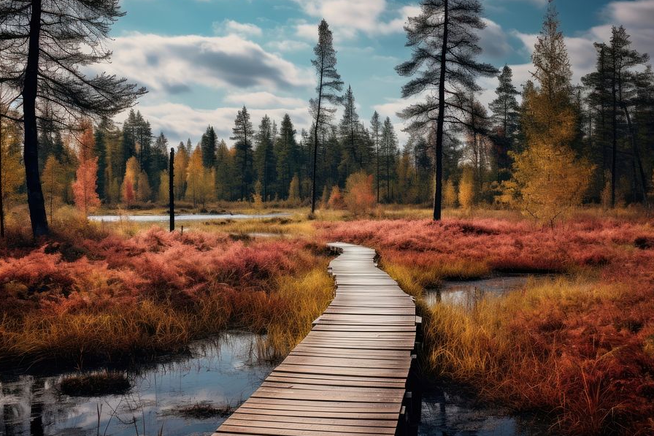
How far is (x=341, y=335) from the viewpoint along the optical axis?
6914mm

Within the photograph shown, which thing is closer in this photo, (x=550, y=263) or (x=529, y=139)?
(x=550, y=263)

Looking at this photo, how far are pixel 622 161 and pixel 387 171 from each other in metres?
30.6

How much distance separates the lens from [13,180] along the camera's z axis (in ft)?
61.6

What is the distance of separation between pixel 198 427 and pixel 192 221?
37040mm

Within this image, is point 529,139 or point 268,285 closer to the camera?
point 268,285

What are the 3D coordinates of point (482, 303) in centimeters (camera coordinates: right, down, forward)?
(321, 177, 912)

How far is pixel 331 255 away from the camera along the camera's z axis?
689 inches

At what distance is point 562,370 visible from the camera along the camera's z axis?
225 inches

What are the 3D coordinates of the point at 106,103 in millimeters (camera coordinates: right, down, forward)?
(-8126, -4231, 16134)

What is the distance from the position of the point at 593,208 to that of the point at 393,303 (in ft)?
104

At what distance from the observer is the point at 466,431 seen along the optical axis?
519cm

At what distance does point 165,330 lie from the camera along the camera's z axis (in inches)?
333

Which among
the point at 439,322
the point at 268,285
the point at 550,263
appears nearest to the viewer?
the point at 439,322

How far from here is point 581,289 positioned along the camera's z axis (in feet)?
30.7

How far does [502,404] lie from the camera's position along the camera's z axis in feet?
19.0

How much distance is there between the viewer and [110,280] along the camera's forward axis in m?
10.3

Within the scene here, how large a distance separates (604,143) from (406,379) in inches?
1905

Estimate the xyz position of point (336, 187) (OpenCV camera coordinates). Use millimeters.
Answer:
(1103, -3452, 49347)

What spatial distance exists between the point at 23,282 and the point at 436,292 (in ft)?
32.4

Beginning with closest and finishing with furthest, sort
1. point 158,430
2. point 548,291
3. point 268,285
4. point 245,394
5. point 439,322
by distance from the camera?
point 158,430, point 245,394, point 439,322, point 548,291, point 268,285

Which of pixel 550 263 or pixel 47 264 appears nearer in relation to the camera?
pixel 47 264

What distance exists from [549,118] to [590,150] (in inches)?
1025
